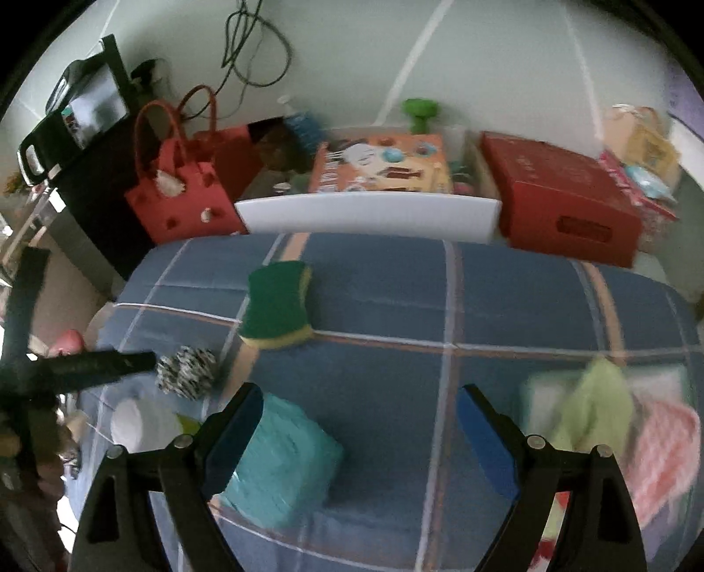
Query: In this picture, how far from the camera is the white foam board seen at <369, 214>?
A: 362 millimetres B: 546 millimetres
Result: A: 362 millimetres
Query: Please report the distance between the lens and the green-and-yellow sponge seen at <279, 308>.
A: 170 millimetres B: 266 millimetres
Result: B: 266 millimetres
Query: Checking: how far is the folded teal cloth seen at <281, 466> from my camera right now?
A: 65 millimetres B: 32 millimetres C: 135 millimetres D: 277 millimetres
Result: C: 135 millimetres
Query: Estimate the true distance between the folded teal cloth seen at <281, 466> and the green-and-yellow sponge seen at <279, 308>.
A: 165 millimetres B: 101 millimetres
Result: A: 165 millimetres
Query: Find the depth of the point at <313, 103>.
A: 477 millimetres B: 1046 millimetres
Result: A: 477 millimetres
Query: Is the distance from the camera to the point at <189, 504> smaller than the distance from the camera to the point at <346, 105>?
A: Yes B: No
Result: A: Yes
